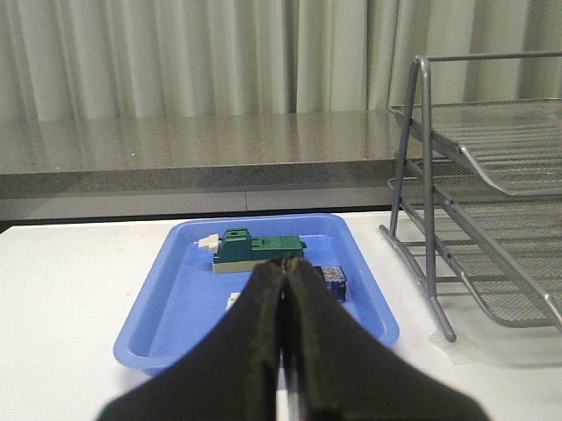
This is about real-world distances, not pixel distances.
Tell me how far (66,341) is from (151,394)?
461mm

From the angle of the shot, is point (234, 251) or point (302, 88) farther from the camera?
point (302, 88)

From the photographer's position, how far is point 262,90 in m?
1.303

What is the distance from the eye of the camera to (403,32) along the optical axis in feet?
3.985

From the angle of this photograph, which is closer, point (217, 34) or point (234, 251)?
point (234, 251)

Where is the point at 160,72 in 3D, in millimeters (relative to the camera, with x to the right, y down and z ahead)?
(-362, -353, 1286)

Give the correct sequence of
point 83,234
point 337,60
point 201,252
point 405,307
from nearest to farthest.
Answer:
point 405,307 → point 201,252 → point 83,234 → point 337,60

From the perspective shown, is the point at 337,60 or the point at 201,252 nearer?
the point at 201,252

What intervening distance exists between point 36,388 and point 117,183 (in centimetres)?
40.5

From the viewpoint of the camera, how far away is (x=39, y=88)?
1.265 m

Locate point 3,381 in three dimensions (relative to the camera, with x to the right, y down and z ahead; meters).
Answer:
(-0.257, 0.176, 0.398)

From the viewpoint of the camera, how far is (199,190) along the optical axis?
2.472 feet

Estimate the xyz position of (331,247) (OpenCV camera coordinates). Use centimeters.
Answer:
(7.3, 8.3, 63.0)

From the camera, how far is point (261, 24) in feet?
4.064

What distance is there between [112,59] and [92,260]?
33.19 inches

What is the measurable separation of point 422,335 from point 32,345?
0.400 metres

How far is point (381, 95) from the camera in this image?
50.38 inches

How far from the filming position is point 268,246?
0.571m

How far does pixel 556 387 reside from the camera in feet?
1.192

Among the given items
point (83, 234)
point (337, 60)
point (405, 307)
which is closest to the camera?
point (405, 307)

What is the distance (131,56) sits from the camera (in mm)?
1230

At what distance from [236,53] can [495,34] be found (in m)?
0.747

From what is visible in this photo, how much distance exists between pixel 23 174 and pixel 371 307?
622mm
